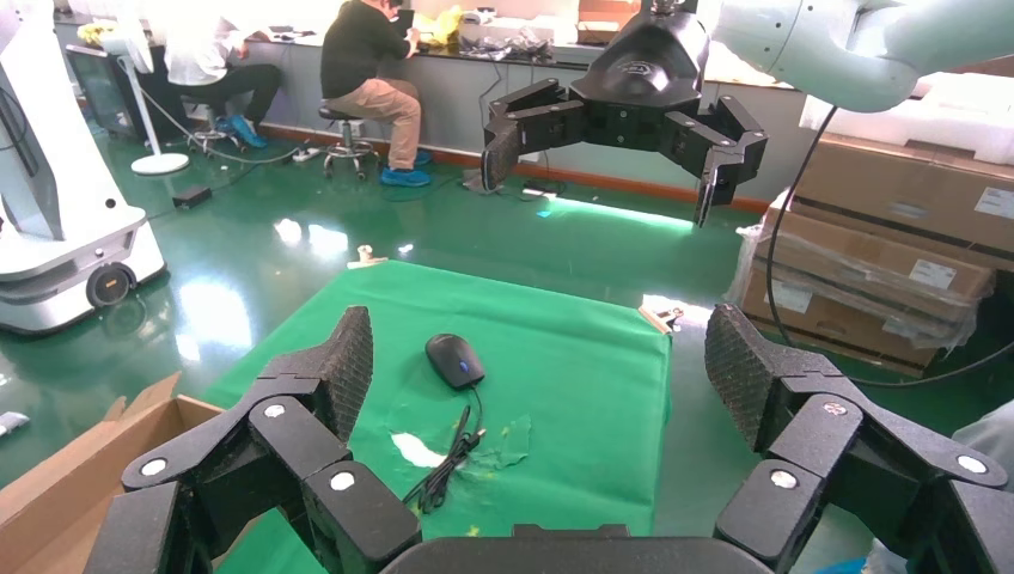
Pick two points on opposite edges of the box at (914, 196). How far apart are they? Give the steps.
Physical size ≈ 29.5 cm
Edges: (901, 242), (928, 148)
Size in pixels = √((928 − 901)² + (242 − 148)²) = 98 px
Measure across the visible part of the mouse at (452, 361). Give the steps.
Physical size ≈ 5.6 cm
Edges: (437, 371), (471, 349)
Size in pixels = √((471 − 437)² + (371 − 349)²) = 40 px
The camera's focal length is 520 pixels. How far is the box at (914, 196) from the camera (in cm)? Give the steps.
Distance from the camera = focal length × physical size / size in pixels = 520 × 29.5 / 98 = 156.5 cm
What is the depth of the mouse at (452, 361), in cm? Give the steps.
Distance from the camera = focal length × physical size / size in pixels = 520 × 5.6 / 40 = 72.8 cm
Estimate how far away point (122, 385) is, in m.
1.813
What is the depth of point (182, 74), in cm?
345.5
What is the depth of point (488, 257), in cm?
261.9
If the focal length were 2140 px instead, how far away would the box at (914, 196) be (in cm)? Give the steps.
Distance from the camera = focal length × physical size / size in pixels = 2140 × 29.5 / 98 = 644.2 cm
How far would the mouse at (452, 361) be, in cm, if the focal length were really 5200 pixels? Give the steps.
Distance from the camera = focal length × physical size / size in pixels = 5200 × 5.6 / 40 = 728.0 cm
